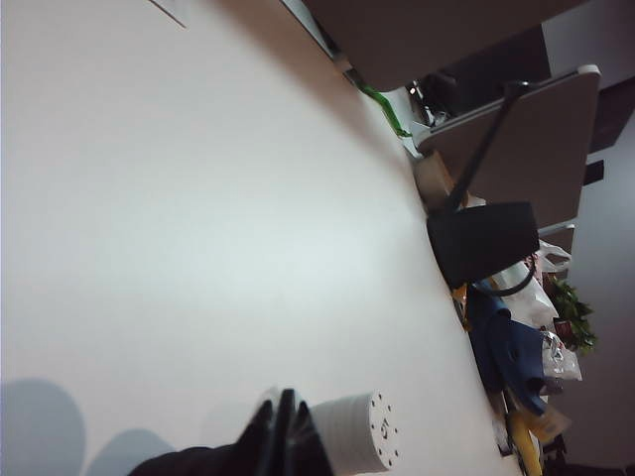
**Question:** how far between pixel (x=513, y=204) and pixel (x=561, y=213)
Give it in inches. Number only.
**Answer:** 37.5

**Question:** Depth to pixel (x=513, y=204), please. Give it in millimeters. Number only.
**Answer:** 778

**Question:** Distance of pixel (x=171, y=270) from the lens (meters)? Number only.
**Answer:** 0.213

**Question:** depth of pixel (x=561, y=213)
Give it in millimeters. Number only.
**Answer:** 1588

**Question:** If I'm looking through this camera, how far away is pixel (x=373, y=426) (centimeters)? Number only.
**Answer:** 22.4

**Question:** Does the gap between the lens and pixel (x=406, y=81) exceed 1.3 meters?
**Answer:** no

